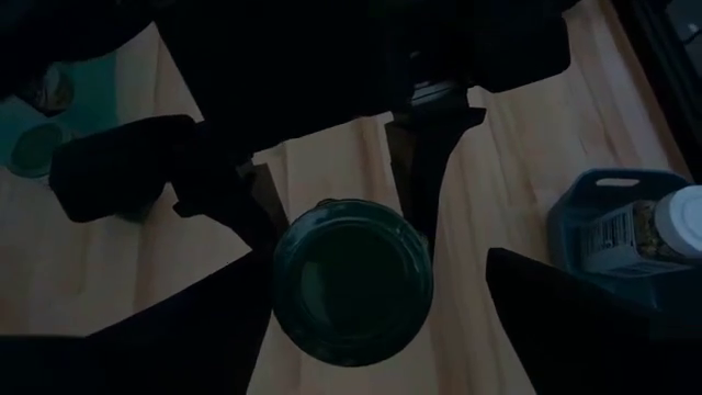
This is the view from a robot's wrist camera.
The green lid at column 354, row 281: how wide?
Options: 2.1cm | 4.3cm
4.3cm

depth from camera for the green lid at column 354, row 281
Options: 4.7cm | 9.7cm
9.7cm

